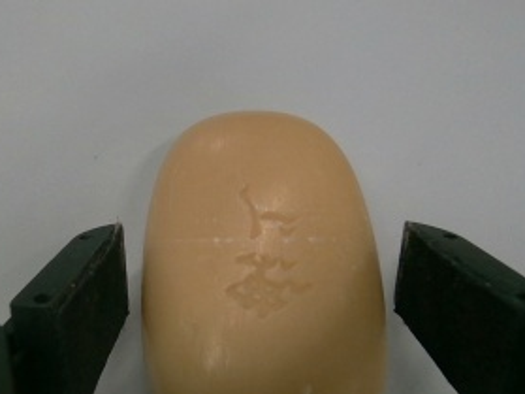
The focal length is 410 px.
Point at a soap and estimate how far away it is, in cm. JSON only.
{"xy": [266, 338], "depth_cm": 8.8}
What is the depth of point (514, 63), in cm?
15.0
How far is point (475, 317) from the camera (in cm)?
7.1
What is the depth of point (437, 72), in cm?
14.7
